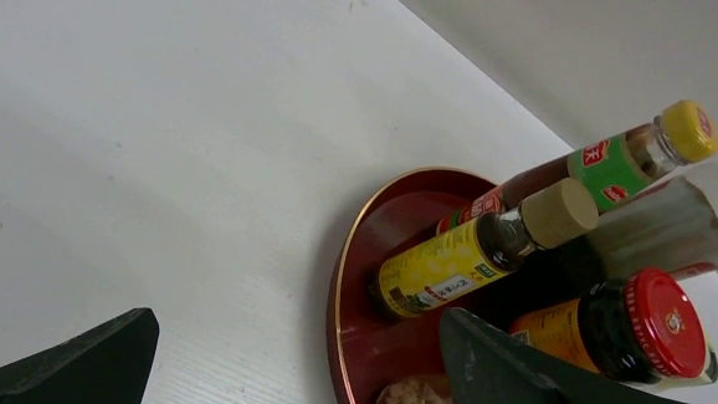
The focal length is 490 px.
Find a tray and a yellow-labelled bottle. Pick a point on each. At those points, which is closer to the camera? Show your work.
Tray: pixel (374, 352), depth ~ 33.0 cm
Yellow-labelled bottle: pixel (467, 257), depth ~ 27.2 cm
Comparison: 27.2 < 33.0
Answer: yellow-labelled bottle
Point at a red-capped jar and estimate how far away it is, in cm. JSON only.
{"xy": [634, 330], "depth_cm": 27.0}
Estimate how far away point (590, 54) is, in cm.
53.0
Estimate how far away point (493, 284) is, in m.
0.408
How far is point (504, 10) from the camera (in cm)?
52.1
